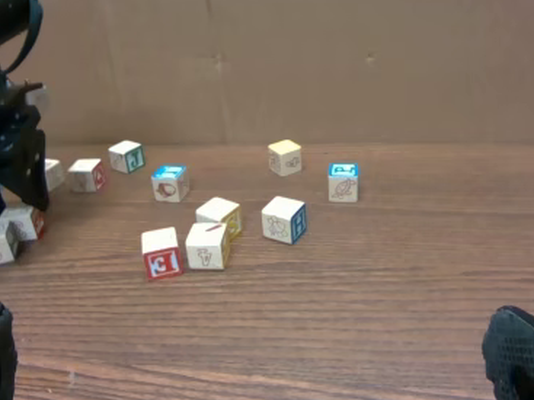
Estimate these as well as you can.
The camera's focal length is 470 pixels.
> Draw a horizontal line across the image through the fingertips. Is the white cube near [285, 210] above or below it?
above
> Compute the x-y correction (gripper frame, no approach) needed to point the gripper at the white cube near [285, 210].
right: 21 millimeters, down: 154 millimeters
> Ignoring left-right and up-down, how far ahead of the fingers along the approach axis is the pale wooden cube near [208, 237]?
265 millimeters
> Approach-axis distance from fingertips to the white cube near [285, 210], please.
301 millimeters
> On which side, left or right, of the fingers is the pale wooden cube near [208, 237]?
left
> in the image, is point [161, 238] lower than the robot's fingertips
no
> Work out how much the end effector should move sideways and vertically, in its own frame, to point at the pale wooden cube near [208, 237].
left: 46 millimeters, down: 160 millimeters
